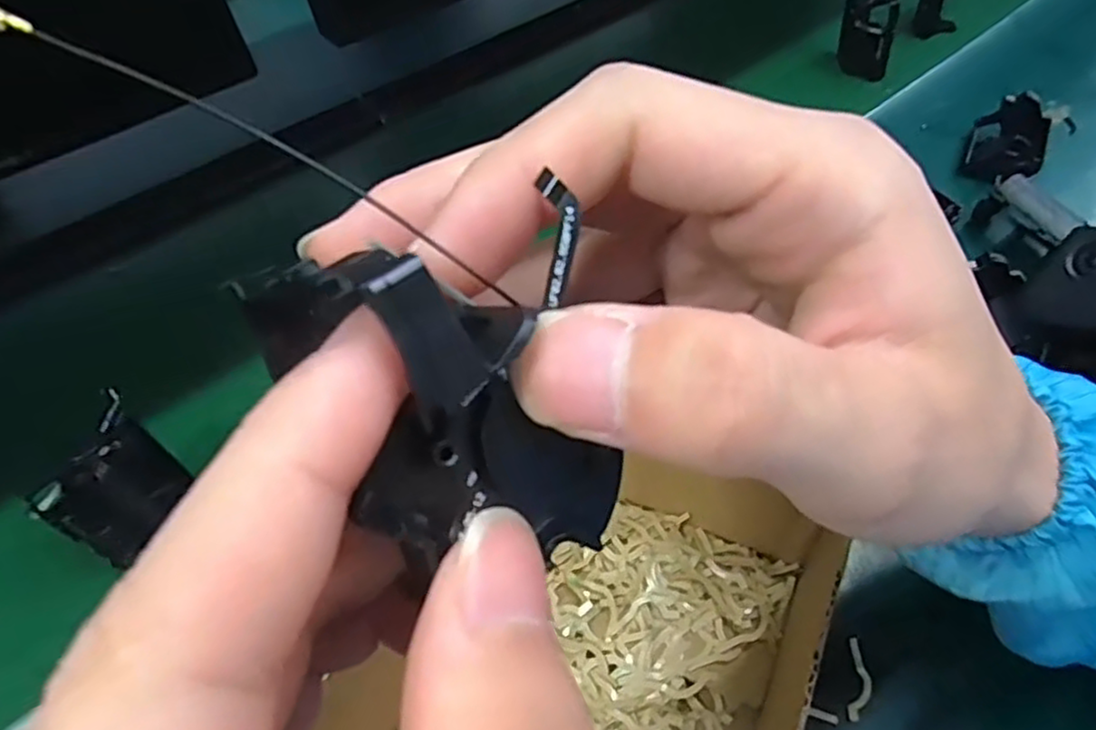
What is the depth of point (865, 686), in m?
0.314
